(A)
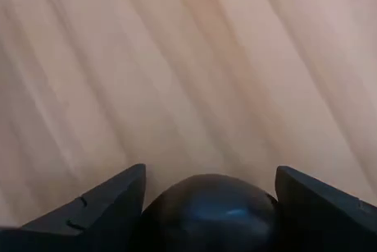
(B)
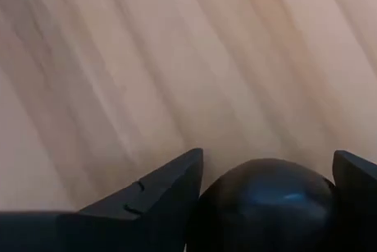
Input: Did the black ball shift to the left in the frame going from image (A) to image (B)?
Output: no
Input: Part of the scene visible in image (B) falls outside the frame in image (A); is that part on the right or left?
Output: left
